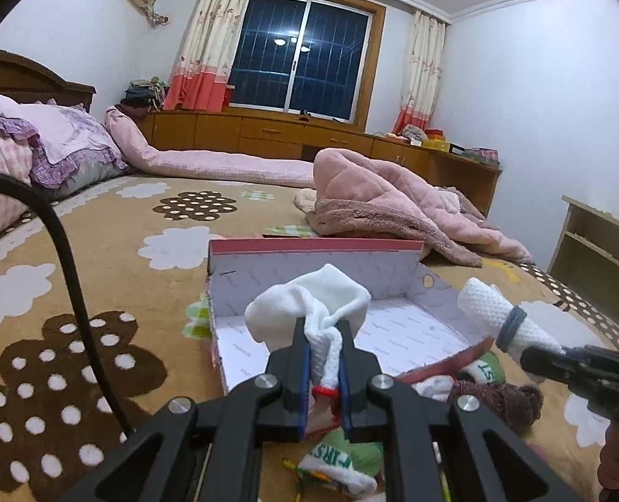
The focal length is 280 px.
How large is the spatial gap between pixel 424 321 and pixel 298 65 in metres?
2.939

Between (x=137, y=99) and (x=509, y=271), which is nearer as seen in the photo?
(x=509, y=271)

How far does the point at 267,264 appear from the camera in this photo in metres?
0.289

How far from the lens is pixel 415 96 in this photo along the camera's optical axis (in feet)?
7.958

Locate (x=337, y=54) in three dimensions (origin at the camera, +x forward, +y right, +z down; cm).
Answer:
(244.8, 28.0, -213.0)

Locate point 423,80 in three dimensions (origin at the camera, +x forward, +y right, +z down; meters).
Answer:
(2.376, 1.195, -1.834)

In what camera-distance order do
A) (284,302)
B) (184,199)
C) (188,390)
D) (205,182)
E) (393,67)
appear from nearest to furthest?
1. (284,302)
2. (188,390)
3. (184,199)
4. (205,182)
5. (393,67)

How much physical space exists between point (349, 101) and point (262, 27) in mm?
1276

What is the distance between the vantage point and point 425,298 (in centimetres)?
36.1

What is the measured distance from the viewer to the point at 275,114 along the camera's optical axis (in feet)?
7.372

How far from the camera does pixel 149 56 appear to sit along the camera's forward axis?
1913 mm

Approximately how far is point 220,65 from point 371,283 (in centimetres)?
255.3

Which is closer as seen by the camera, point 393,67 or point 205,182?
point 205,182

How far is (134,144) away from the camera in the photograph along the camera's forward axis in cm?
90.5

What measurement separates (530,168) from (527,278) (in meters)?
1.444

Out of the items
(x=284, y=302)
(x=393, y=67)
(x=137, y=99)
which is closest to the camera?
(x=284, y=302)

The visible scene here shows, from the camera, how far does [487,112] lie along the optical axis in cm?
177.0

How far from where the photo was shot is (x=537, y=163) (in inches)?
52.68

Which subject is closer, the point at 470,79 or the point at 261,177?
the point at 261,177

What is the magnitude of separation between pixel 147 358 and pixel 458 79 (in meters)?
3.088

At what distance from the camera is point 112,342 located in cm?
21.9

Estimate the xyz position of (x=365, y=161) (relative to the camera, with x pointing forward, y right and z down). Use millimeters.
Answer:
(591, 125, -201)

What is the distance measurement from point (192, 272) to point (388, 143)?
7.596 feet
